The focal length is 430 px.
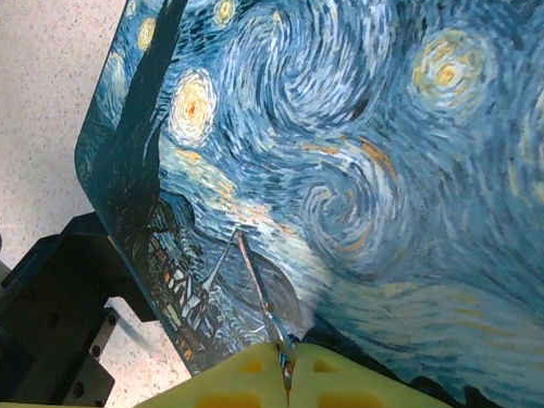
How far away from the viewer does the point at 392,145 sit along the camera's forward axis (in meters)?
0.083

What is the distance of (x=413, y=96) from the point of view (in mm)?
80

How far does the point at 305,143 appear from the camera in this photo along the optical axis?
0.098 metres

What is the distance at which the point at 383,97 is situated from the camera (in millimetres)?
85

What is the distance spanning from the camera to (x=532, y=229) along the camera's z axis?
65 millimetres

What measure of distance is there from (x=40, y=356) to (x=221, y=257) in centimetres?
10.9

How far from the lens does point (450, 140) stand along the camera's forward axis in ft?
0.246

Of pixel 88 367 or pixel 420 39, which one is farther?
pixel 88 367

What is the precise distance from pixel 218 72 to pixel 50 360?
0.461ft

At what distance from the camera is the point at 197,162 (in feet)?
0.410

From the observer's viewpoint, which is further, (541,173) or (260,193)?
(260,193)

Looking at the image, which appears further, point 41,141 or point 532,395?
point 41,141

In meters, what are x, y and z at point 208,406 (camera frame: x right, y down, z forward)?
(-0.011, 0.034, 0.071)

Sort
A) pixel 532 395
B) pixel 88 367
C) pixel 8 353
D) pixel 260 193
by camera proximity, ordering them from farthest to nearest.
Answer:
pixel 88 367 > pixel 8 353 > pixel 260 193 > pixel 532 395

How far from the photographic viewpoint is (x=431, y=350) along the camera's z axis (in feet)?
0.247

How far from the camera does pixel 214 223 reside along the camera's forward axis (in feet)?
0.389

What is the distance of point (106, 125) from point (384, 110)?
11.8cm

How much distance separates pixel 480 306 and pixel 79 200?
1.098 feet

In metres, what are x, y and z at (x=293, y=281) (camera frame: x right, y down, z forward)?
(0.005, 0.018, 0.098)

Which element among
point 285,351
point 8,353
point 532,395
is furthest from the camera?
point 8,353

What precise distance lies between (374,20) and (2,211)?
49.9 centimetres

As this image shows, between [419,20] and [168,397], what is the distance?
8.1cm

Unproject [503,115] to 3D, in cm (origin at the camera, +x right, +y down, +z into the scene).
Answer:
(3.8, -1.5, 6.9)
